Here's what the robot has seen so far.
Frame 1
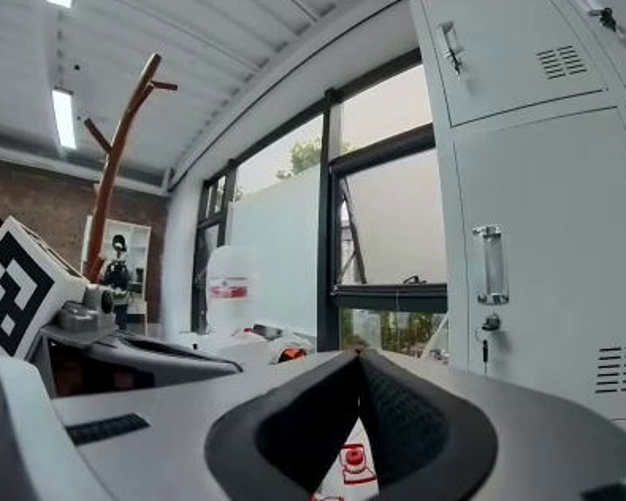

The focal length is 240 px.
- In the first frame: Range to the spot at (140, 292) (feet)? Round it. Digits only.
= 12
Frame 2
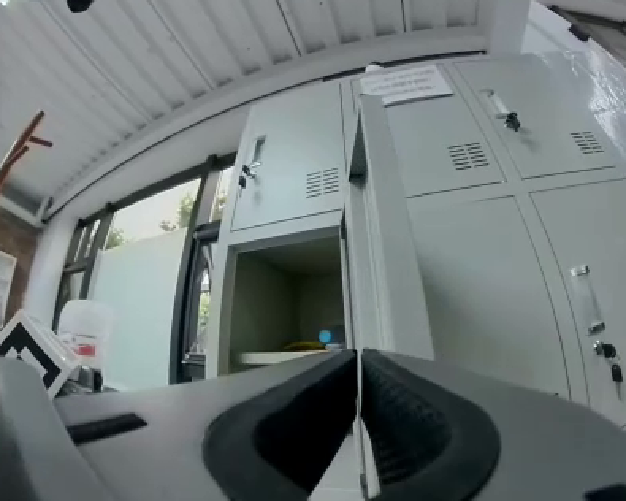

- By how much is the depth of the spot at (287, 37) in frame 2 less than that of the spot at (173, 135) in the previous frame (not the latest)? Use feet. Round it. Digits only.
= 5
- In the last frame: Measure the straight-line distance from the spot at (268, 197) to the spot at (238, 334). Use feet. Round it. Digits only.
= 1
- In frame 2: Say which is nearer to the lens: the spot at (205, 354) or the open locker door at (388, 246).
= open locker door at (388, 246)
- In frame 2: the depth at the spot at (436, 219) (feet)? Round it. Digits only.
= 1
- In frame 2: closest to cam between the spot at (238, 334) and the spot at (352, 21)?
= spot at (238, 334)
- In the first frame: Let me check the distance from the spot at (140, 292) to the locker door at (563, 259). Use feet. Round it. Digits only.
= 15
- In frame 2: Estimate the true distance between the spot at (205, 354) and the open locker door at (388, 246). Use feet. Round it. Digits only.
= 5
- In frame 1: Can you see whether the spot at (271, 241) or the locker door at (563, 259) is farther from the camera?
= spot at (271, 241)
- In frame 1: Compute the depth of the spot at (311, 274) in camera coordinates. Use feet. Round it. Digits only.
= 5
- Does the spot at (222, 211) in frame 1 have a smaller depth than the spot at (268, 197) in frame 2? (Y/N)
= N.
